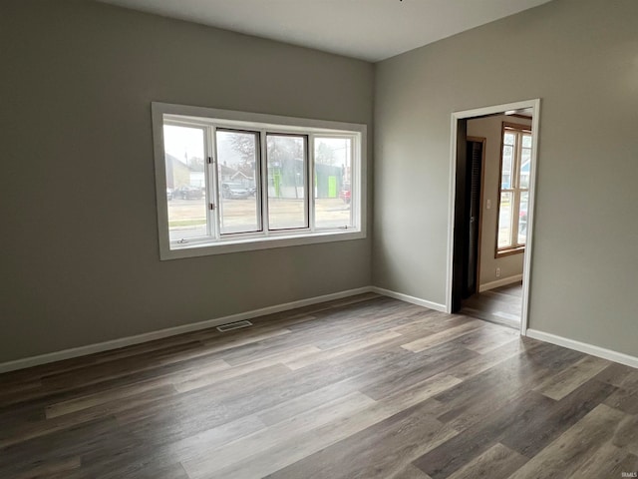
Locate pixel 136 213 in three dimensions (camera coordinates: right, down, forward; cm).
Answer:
(-164, -24, 355)

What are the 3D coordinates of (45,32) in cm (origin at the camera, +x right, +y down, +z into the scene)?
(-211, -160, 306)

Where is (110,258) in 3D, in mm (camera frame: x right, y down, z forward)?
(-1825, 170, 3461)

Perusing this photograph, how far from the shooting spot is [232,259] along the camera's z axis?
13.6 feet

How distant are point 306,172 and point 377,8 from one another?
1.93m

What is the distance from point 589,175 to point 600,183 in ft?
0.34

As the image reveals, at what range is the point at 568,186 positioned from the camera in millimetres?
3340

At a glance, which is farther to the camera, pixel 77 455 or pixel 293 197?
pixel 293 197

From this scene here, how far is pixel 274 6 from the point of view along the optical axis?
132 inches

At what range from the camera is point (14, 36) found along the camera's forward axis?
9.68 feet

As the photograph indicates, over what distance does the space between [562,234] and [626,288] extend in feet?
2.03

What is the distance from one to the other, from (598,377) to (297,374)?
2.22m

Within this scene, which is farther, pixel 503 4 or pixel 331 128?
pixel 331 128

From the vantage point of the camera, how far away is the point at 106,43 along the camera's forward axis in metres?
3.30

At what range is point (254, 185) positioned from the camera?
4.41 meters

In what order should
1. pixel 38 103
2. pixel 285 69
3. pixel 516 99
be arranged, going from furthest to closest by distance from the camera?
1. pixel 285 69
2. pixel 516 99
3. pixel 38 103

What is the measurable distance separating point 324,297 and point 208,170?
6.70 feet

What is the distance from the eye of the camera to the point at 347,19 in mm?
3635

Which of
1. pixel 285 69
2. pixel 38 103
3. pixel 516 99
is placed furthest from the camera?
pixel 285 69

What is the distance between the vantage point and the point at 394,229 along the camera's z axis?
4.96 metres

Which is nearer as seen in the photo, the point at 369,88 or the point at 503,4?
the point at 503,4

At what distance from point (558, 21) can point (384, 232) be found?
275cm

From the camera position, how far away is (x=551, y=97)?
338cm
